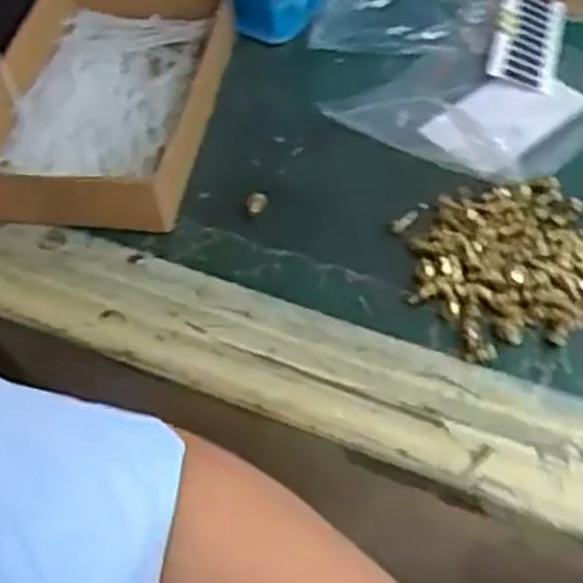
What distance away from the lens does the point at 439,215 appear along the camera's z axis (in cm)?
52.5

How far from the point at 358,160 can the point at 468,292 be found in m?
0.13

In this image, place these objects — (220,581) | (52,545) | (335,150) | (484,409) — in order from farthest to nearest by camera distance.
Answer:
(335,150) > (484,409) > (220,581) > (52,545)

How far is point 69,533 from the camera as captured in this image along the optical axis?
312 millimetres

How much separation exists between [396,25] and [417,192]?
7.21 inches

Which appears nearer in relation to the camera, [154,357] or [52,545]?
[52,545]

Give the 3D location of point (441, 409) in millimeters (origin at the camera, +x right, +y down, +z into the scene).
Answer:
(79, 63, 455)

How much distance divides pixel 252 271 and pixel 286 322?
43mm

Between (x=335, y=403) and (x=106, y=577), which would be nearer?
(x=106, y=577)

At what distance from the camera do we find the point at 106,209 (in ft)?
1.76

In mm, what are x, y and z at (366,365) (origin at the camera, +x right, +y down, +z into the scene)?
(42, 41, 475)

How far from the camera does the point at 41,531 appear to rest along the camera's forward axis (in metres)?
0.31

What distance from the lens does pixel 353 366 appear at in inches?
18.68

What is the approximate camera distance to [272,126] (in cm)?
59.7

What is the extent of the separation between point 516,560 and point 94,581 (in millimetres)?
247

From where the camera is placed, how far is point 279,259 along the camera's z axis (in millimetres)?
524

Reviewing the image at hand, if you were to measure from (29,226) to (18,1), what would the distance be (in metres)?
0.20

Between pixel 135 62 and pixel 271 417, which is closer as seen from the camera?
pixel 271 417

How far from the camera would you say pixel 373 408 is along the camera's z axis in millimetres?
457

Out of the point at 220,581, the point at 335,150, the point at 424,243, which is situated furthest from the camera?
the point at 335,150

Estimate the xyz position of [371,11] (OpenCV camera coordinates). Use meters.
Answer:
(0.063, -0.220, 0.664)

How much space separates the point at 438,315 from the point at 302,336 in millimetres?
79

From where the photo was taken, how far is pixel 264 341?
0.49m
